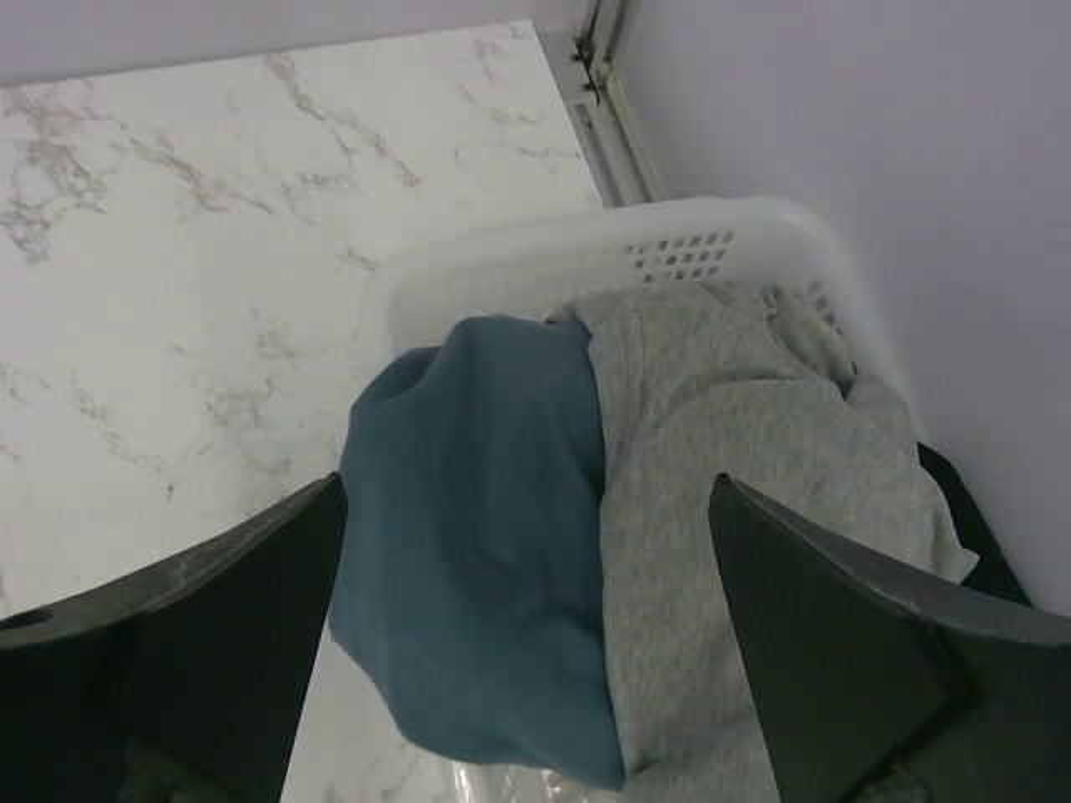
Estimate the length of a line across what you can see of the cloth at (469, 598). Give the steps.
True size ~ 18.3 cm
Edges: (453, 330), (480, 761)
Apparent size = sqrt((480 - 453)**2 + (761 - 330)**2) = 432 px
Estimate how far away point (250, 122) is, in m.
0.448
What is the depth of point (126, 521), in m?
0.360
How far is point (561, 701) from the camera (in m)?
0.258
